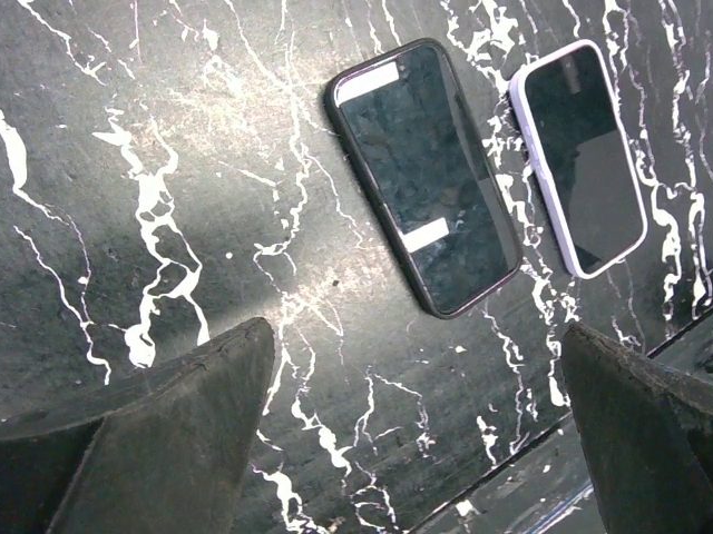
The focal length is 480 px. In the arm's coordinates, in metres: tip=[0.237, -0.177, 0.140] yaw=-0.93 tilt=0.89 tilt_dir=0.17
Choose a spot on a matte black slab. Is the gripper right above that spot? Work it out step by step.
Matte black slab: pixel (428, 179)
Spot straight below the gripper: (305, 281)
Offset right in the image ~ 0.068 m
Offset up in the image ~ 0.056 m
Image right, in the arm's axes = (cos(yaw), sin(yaw)) = (cos(-0.93), sin(-0.93)) = (0.598, -0.802)
Image up, in the arm's axes = (-sin(yaw), cos(yaw)) = (0.802, 0.598)
Move = offset right * image right + offset up * image up = 0.068 * (0.598, -0.802) + 0.056 * (0.802, 0.598) = (0.086, -0.021) m
New position = tip + move = (0.237, -0.177) + (0.086, -0.021) = (0.323, -0.198) m
Distance to move = sqrt(0.086**2 + (-0.021)**2) = 0.089 m
Lined up (within 0.02 m)? 0.089 >= 0.02, so no
